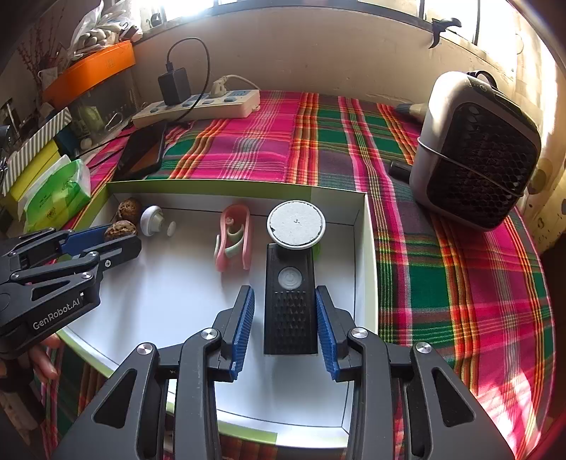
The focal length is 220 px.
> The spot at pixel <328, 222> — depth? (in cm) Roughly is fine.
16
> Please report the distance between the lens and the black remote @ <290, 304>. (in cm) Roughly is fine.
11
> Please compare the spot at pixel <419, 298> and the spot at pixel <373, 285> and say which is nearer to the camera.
spot at pixel <373, 285>
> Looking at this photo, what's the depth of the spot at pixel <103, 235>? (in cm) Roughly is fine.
14
